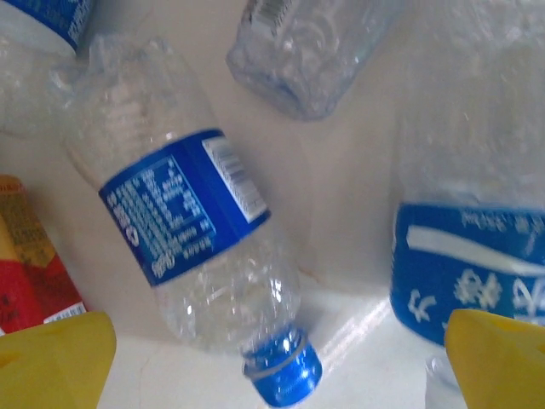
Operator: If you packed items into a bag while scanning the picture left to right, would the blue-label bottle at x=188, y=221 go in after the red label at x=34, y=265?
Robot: yes
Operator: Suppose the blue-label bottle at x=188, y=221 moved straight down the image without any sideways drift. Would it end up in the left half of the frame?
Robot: yes
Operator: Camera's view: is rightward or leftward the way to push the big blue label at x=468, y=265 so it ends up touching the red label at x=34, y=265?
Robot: leftward
